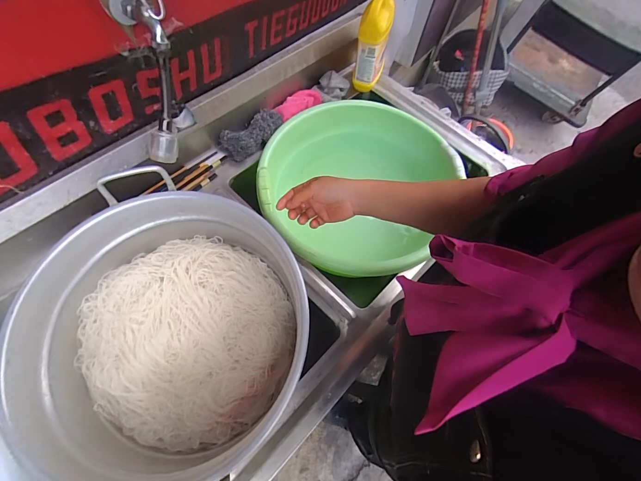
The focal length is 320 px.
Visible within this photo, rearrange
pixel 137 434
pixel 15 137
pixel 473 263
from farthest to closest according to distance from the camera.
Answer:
pixel 137 434
pixel 15 137
pixel 473 263

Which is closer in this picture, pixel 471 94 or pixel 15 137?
pixel 15 137

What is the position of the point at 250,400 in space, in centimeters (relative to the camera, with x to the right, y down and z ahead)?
(-12.9, 29.7, 59.8)

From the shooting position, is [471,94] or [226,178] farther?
[471,94]

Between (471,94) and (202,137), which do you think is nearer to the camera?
(202,137)

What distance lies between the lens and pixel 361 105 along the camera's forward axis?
2.864 ft

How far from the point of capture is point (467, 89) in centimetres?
170.9

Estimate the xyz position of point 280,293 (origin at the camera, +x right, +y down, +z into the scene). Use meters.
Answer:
(-0.084, 0.113, 0.690)

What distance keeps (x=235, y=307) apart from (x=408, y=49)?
1.269m

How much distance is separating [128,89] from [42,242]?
31.7 centimetres

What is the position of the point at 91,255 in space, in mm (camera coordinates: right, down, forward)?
(-410, 26, 579)

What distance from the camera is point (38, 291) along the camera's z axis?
51.9 centimetres

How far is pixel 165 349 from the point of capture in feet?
1.922

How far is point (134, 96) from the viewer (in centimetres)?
57.6

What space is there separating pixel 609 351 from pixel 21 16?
2.137ft

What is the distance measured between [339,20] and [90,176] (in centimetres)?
72.7

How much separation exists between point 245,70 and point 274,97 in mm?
105

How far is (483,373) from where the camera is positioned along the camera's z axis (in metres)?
0.186

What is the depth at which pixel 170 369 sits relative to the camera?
58.9 cm

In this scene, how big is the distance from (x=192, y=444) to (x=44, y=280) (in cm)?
37.4

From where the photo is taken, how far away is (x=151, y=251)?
2.238 ft

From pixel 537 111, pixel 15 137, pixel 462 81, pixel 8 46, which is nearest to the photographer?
pixel 8 46

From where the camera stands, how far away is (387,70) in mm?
1470
